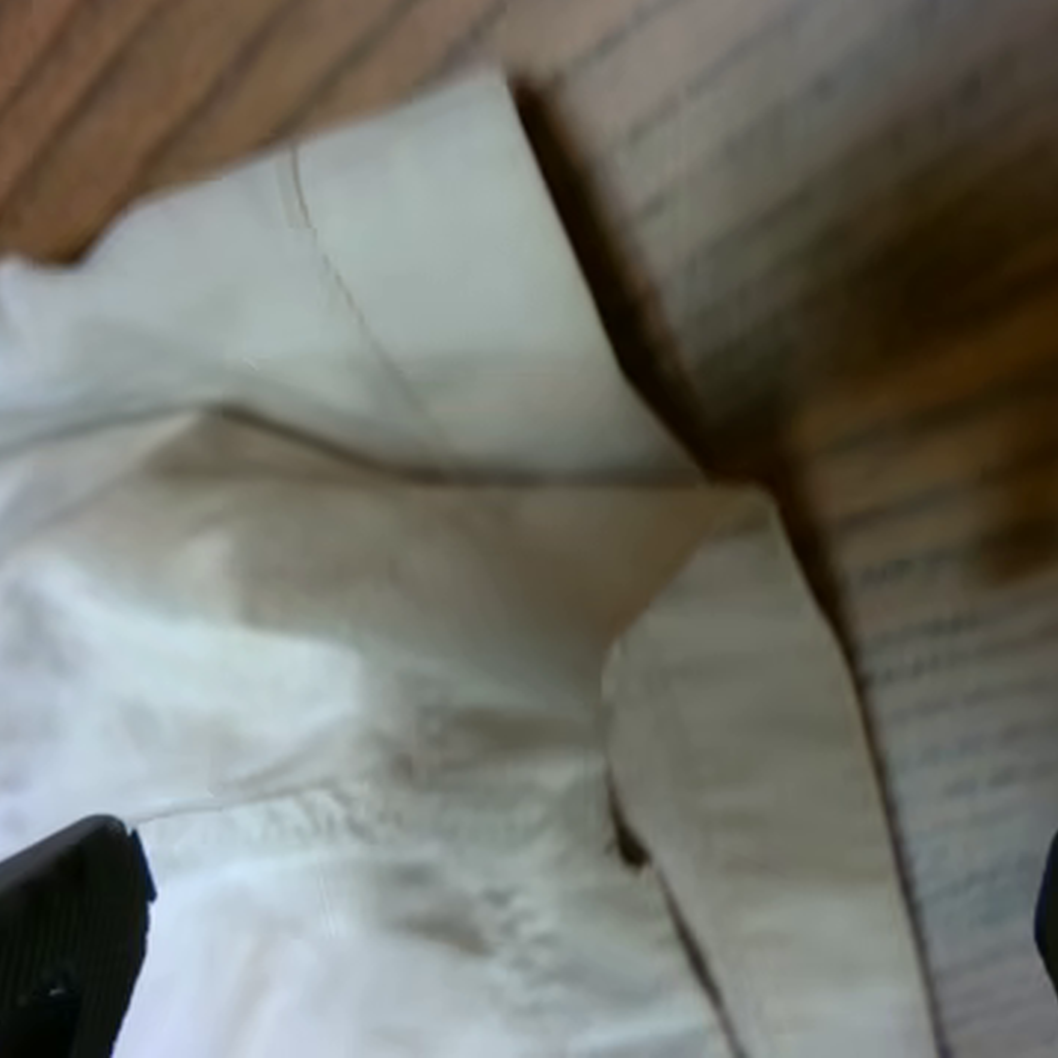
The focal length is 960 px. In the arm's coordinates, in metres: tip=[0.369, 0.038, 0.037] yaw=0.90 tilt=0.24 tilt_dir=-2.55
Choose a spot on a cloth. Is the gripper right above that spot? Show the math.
Cloth: at (203, 537)
Going straight down, the gripper lands at: (668, 657)
Offset right in the picture ≈ -0.068 m
Offset up in the picture ≈ 0.014 m
Picture right, in the arm's axes = (cos(yaw), sin(yaw)) = (cos(0.90), sin(0.90)) = (0.622, 0.783)
Picture up, in the arm's axes = (-sin(yaw), cos(yaw)) = (-0.783, 0.622)
Move = offset right × picture right + offset up × picture up = -0.068 × (0.622, 0.783) + 0.014 × (-0.783, 0.622) = (-0.053, -0.045) m
Target = tip + move = (0.369, 0.038) + (-0.053, -0.045) = (0.316, -0.007) m
Length of the move = √((-0.053)² + (-0.045)²) = 0.070 m
Lined up (within 0.02 m)? 0.070 ≥ 0.02, so no
